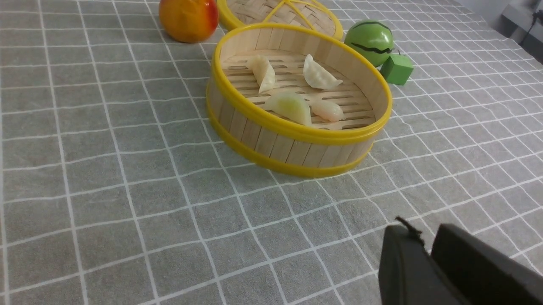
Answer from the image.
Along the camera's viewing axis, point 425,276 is 88 millimetres out.
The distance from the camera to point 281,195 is 408 millimetres.
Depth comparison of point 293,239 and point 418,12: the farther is point 418,12.
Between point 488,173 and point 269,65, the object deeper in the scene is point 488,173.
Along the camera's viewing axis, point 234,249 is 349 millimetres out.
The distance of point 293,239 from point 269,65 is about 214 millimetres.
